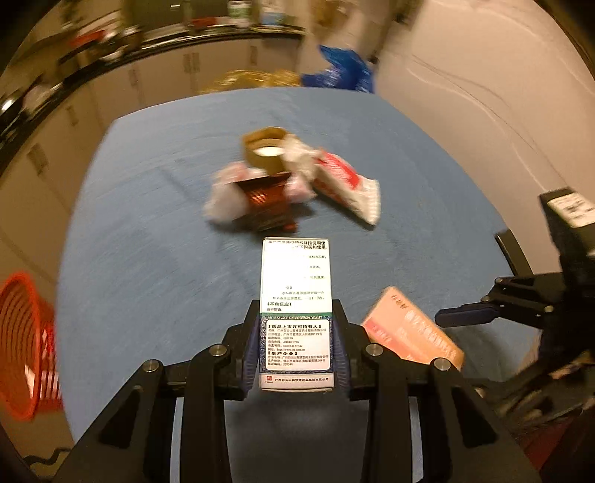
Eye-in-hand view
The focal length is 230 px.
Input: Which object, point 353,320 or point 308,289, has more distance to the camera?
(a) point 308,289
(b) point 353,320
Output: b
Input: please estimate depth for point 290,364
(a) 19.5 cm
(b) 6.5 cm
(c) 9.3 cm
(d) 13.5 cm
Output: c
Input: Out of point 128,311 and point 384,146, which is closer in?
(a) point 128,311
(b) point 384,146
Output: a
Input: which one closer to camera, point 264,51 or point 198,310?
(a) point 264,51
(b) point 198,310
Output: b
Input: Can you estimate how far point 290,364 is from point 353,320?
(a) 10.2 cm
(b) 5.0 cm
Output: a
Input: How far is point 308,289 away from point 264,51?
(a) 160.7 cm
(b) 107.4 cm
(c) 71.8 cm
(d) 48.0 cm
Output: a
